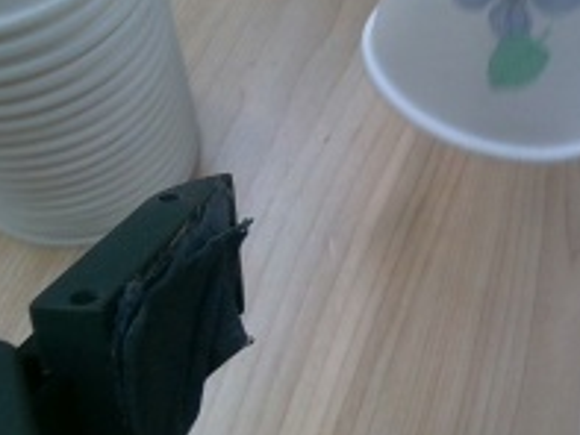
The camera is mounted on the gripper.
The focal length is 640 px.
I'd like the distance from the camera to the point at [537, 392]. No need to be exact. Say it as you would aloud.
Seven inches.
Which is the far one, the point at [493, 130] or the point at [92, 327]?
The point at [493, 130].
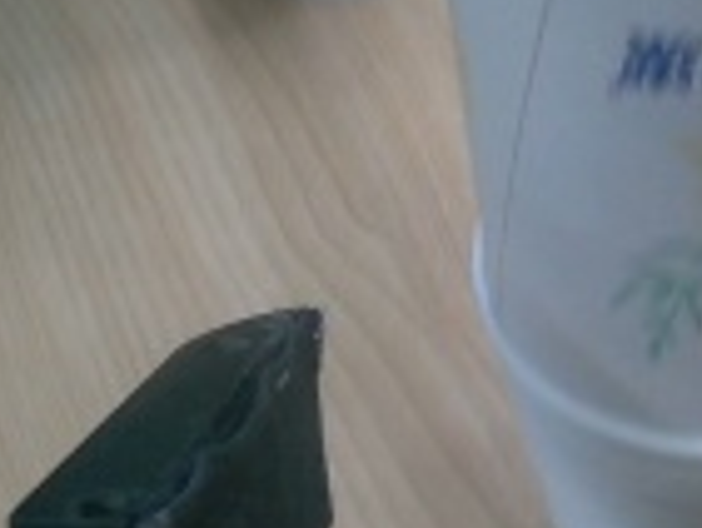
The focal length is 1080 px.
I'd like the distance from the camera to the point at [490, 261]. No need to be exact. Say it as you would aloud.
Six inches.
